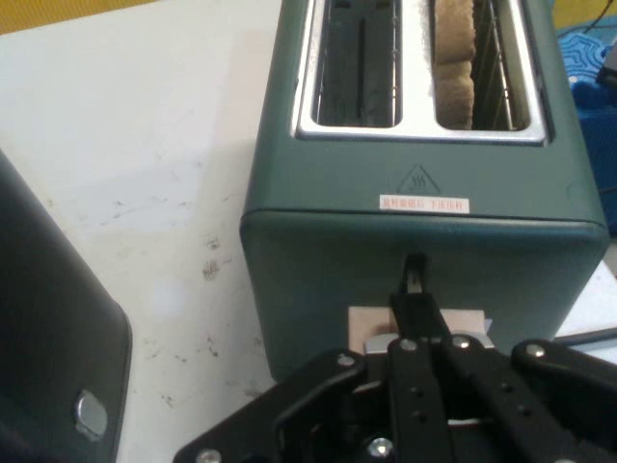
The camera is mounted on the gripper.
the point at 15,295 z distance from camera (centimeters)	22.7
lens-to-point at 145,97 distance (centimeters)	49.8
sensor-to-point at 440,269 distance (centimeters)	21.0
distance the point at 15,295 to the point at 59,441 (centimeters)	7.1
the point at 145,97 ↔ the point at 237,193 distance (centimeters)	14.1
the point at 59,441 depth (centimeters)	25.4
